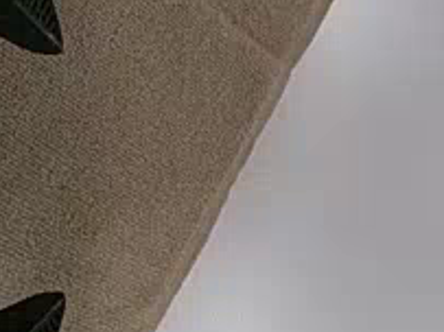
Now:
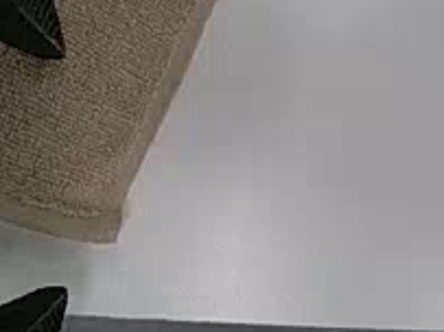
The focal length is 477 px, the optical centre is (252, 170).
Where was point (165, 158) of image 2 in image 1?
[191, 293]
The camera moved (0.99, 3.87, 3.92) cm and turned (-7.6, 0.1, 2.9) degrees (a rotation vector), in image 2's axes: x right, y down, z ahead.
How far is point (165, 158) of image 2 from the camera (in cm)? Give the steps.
Match in image 1: (191, 293)
Lens distortion: small
Corrected for the turn = (191, 293) rotated by (7.6, -0.1, -2.9) degrees = (196, 230)
Disparity in y = 230 − 158 = 72 px
Pixels from centre = 230 − 170 = 60 px
Depth = (focal length × move down − pixels from centre × move ahead) ÷ disparity = (477 × 3.87 − 60 × 3.92) ÷ 72 = (1845.99 − 235.2) ÷ 72 = 1610.79 ÷ 72 = 22.4 cm
